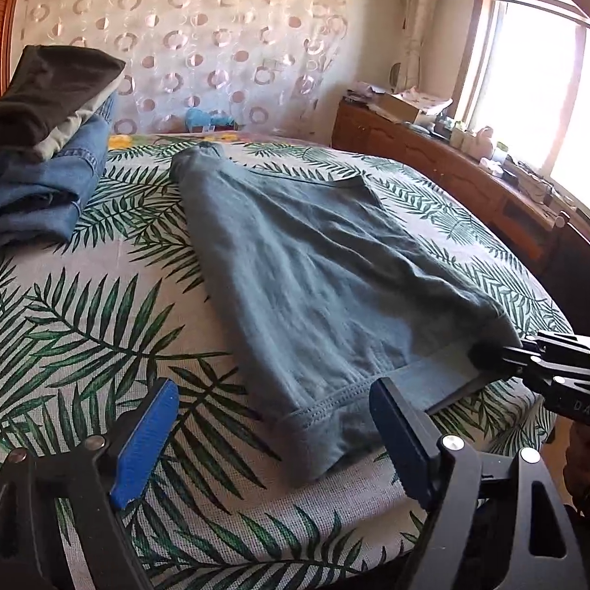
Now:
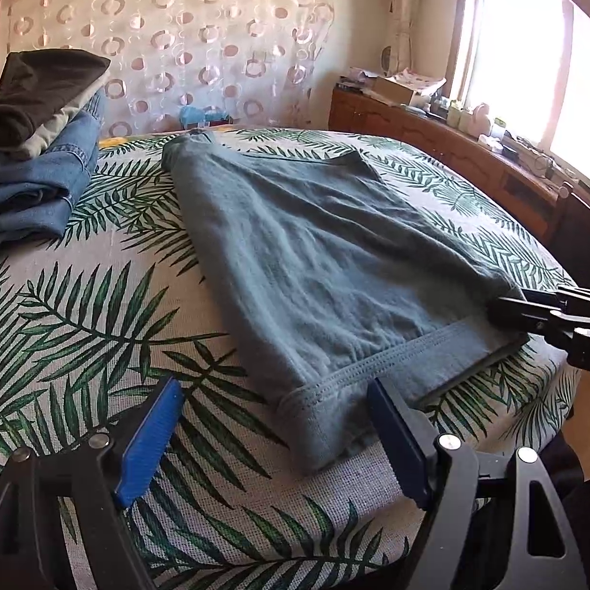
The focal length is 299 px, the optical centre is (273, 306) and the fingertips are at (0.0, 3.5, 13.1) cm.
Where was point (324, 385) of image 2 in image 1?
[317, 409]
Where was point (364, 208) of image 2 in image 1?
[363, 235]
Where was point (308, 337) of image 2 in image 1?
[305, 361]
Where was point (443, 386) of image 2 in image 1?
[428, 410]
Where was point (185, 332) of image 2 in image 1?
[190, 349]
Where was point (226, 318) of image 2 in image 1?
[229, 339]
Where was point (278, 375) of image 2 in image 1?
[275, 397]
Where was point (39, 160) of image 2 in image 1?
[51, 163]
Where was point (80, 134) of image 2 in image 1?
[92, 139]
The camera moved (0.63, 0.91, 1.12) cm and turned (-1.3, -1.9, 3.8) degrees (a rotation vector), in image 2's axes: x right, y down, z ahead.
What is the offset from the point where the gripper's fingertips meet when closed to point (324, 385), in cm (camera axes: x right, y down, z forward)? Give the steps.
In image 1: (317, 409)
Lens distortion: too large to triangulate
Depth by eye ≈ 11.2 cm
Right of the camera ≈ 2.0 cm
Down from the camera ≈ 3.1 cm
Offset = (right, down, depth) - fingertips = (2.0, 3.1, 11.2) - (0.0, 3.5, 13.1) = (2.0, -0.4, -1.9) cm
Is that point where the fingertips would close? yes
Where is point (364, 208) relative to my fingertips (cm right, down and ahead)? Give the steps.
In image 1: (363, 235)
Lens distortion: too large to triangulate
Depth by eye ≈ 21.8 cm
Right of the camera ≈ 7.2 cm
Down from the camera ≈ -7.7 cm
Offset = (right, down, depth) - fingertips = (7.2, -7.7, 21.8) - (0.0, 3.5, 13.1) = (7.2, -11.2, 8.7) cm
Is that point where the fingertips would close? no
